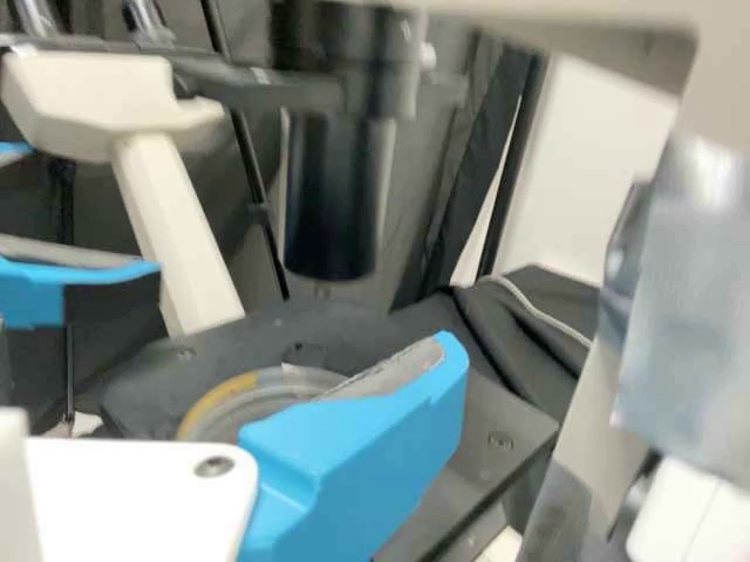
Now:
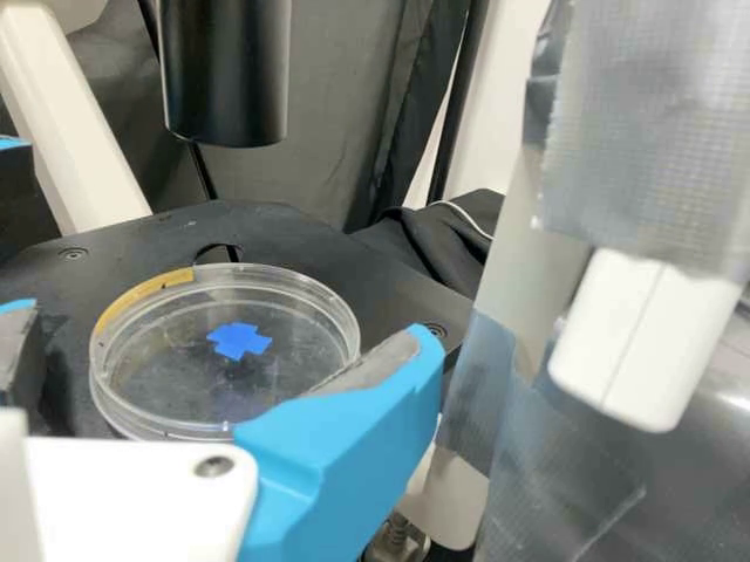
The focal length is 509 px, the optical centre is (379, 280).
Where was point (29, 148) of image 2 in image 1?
[159, 272]
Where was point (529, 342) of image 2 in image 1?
[604, 498]
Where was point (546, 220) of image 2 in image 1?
[623, 419]
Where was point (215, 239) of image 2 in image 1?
[299, 339]
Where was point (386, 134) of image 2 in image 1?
[439, 209]
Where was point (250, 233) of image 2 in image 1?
[329, 333]
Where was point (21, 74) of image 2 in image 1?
[146, 194]
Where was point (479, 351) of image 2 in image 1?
[557, 496]
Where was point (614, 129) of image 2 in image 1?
[680, 366]
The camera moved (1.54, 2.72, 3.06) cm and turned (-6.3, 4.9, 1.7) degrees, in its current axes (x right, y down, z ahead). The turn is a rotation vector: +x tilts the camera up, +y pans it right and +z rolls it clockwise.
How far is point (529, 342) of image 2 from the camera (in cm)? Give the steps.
Same point in image 1: (604, 498)
Lens distortion: small
Without the rotation = (604, 498) rotated by (6.3, -4.9, -1.7) degrees = (551, 423)
Parallax in y = 423 − 342 = 81 px
Pixels from centre = 423 − 280 = 143 px
Depth = (focal length × move down − pixels from centre × move ahead) / parallax = (509 × 2.72 − 143 × 3.06) / 81 = (1384.48 − 437.58) / 81 = 946.9 / 81 = 11.7 cm
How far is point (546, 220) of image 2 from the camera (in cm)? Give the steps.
Same point in image 1: (623, 419)
Lens distortion: small
Without the rotation = (623, 419) rotated by (6.3, -4.9, -1.7) degrees = (570, 350)
Parallax in y = 350 − 220 = 130 px
Pixels from centre = 350 − 280 = 70 px
Depth = (focal length × move down − pixels from centre × move ahead) / parallax = (509 × 2.72 − 70 × 3.06) / 130 = (1384.48 − 214.2) / 130 = 1170.28 / 130 = 9.0 cm
